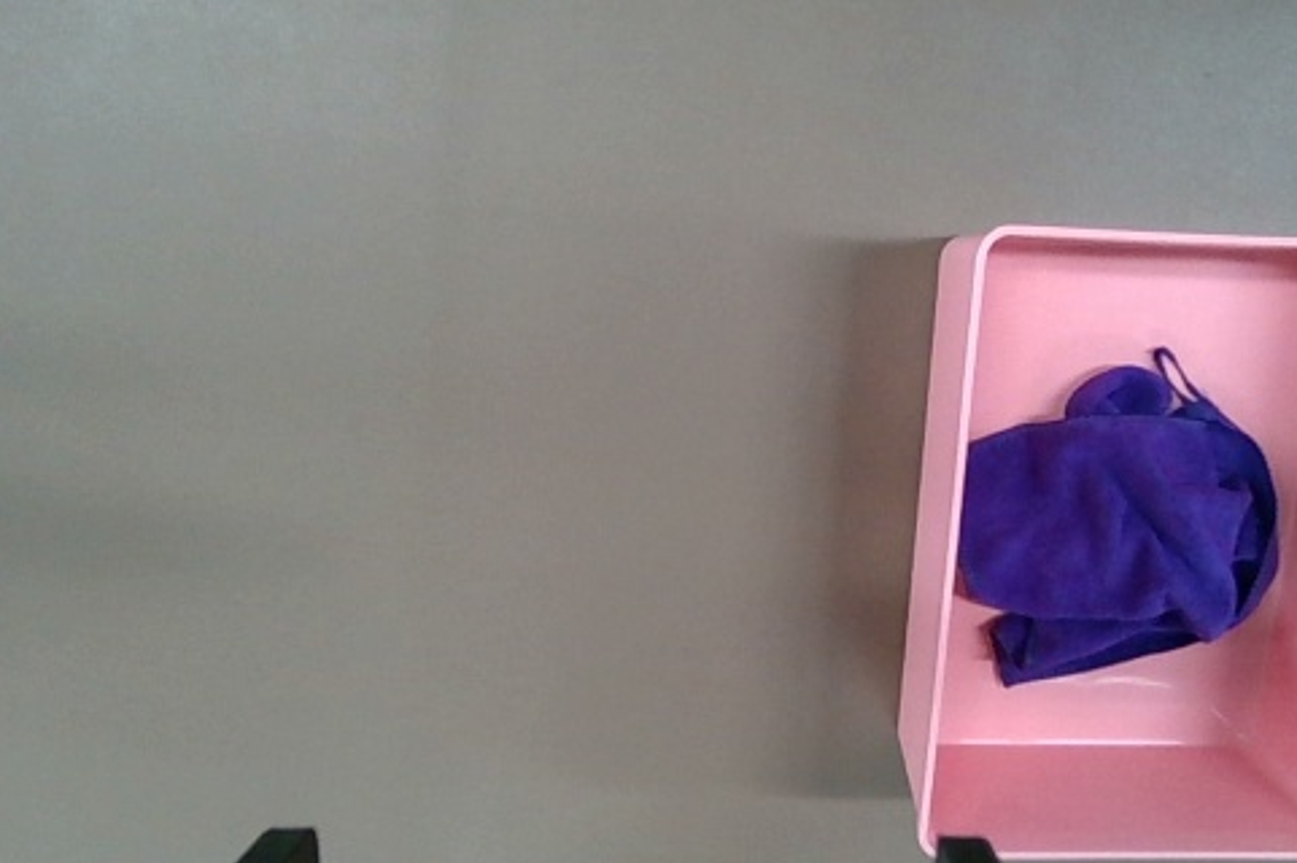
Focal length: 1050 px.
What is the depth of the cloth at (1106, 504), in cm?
61.6
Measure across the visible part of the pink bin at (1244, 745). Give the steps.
Real size ≈ 33.3 cm
Edge pixels: (1167, 855), (1221, 239)
Size in the image = sqrt((1221 - 1167)^2 + (855 - 239)^2) = 618 px
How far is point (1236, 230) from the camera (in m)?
0.560
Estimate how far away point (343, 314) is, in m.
0.553
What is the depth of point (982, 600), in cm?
59.8
